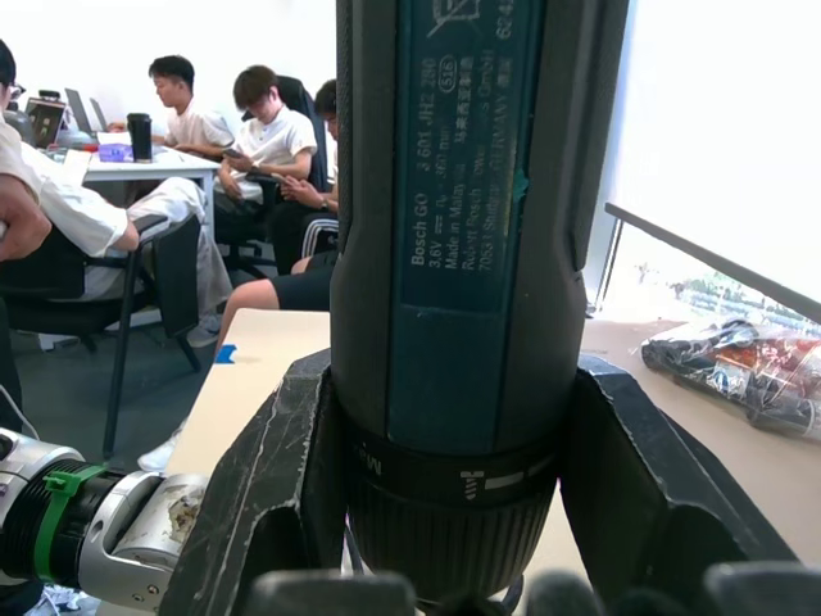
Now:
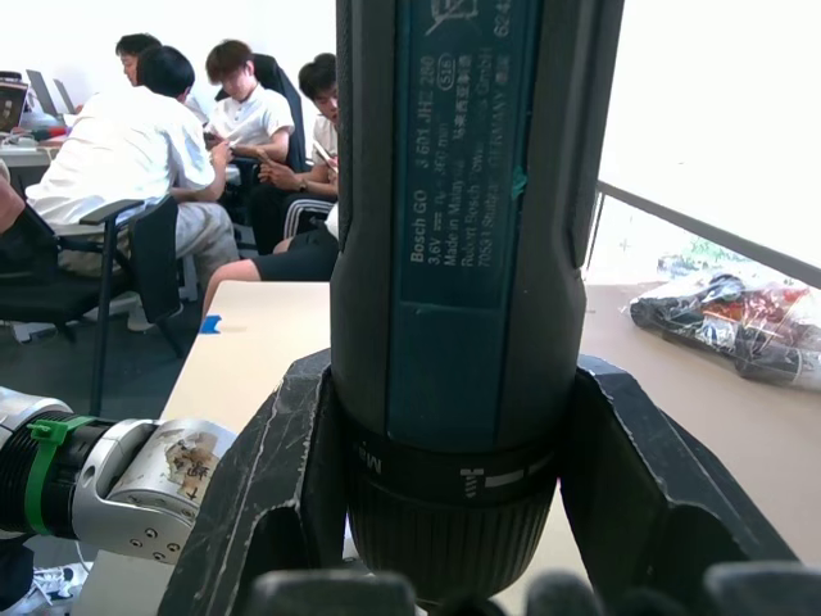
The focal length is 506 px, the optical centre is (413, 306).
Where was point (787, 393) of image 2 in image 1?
[798, 445]
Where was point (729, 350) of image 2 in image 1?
[740, 398]
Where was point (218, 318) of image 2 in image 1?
[233, 348]
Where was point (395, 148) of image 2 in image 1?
on the gripper
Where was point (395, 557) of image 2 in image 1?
on the gripper
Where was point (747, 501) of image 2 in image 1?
on the gripper
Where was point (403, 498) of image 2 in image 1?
on the gripper
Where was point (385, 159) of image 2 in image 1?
on the gripper
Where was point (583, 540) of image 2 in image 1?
on the gripper
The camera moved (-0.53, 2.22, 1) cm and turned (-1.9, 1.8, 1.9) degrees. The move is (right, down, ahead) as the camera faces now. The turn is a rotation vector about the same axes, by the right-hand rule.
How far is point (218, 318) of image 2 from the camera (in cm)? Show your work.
In image 1: (233, 348)
Lens distortion: small
With the camera's turn undone = (233, 348) rotated by (1.9, -1.8, -1.9) degrees = (217, 338)
Shift in y = 338 - 318 = 20 px
Pixels from centre = 338 - 306 = 32 px
Depth = (focal length · move down - pixels from centre · move ahead) / shift = (506 · 2.22 - 32 · 1) / 20 = (1123.32 - 32) / 20 = 1091.32 / 20 = 54.6 cm
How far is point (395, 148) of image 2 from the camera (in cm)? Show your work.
In image 1: it moves with the camera, so can't triangulate
Depth by eye ≈ 6.0 cm
